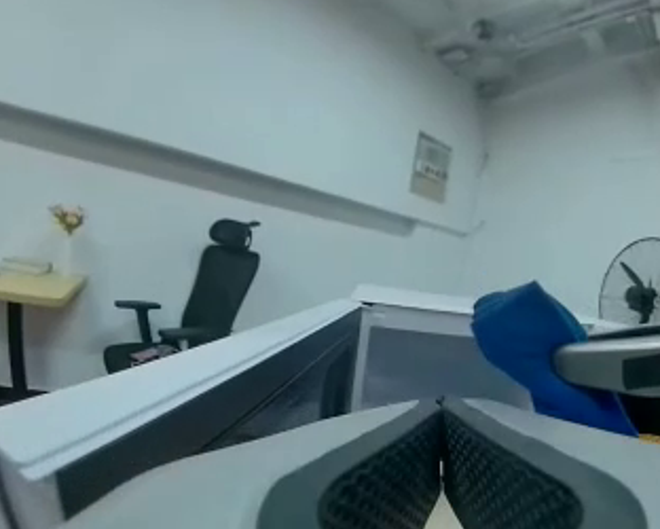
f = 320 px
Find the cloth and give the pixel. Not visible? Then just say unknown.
(529, 335)
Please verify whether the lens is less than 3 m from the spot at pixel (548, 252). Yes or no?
yes
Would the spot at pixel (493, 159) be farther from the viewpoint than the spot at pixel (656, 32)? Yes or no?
yes
